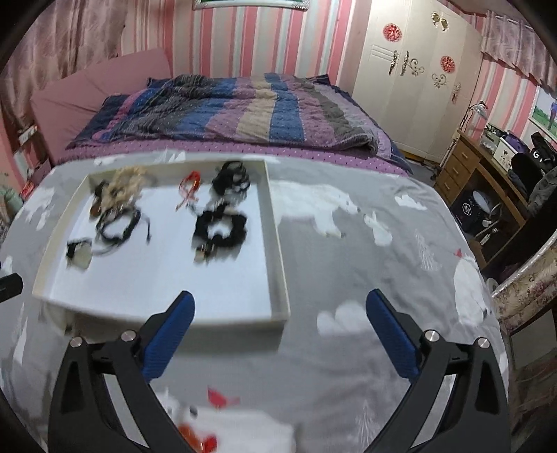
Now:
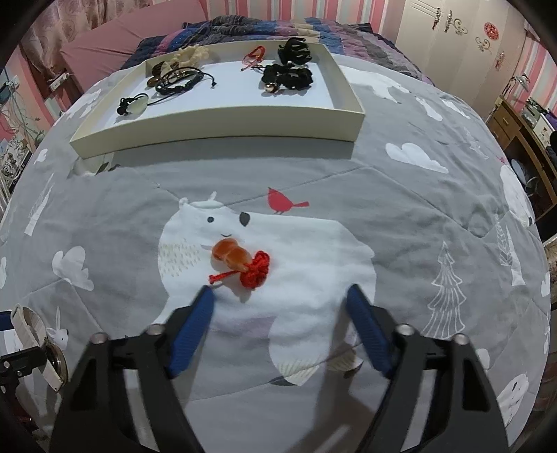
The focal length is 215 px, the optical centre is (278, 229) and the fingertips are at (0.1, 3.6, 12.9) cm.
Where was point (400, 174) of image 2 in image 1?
[330, 352]
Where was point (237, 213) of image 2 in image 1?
[187, 406]
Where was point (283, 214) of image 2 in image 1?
[221, 409]
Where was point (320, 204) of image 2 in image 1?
[250, 399]
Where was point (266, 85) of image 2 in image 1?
[198, 249]
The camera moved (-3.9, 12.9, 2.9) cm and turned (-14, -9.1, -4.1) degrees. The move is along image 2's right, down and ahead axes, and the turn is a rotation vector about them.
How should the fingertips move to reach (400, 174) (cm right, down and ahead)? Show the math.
Match in image 1: (330, 352)
Lens distortion: too large to triangulate
Depth by eye ≈ 16.9 cm
Right of the camera ≈ 11.2 cm
Down from the camera ≈ -5.0 cm
Offset = (right, down, depth) - fingertips = (11.2, -5.0, 16.9) - (0.1, 3.6, 12.9) = (11.1, -8.6, 4.0) cm
Between the fingers? no
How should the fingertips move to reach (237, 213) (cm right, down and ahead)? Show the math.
Match in image 1: (187, 406)
Lens distortion: too large to triangulate
Depth by eye ≈ 14.6 cm
Right of the camera = (x - centre x) × depth / focal length = (237 - 278) × 14.6 / 215 = -2.8 cm
Down from the camera = (y - centre y) × depth / focal length = (213 - 229) × 14.6 / 215 = -1.1 cm
Offset = (right, down, depth) - fingertips = (-2.8, -1.1, 14.6) - (0.1, 3.6, 12.9) = (-2.9, -4.7, 1.7) cm
Between the fingers? no
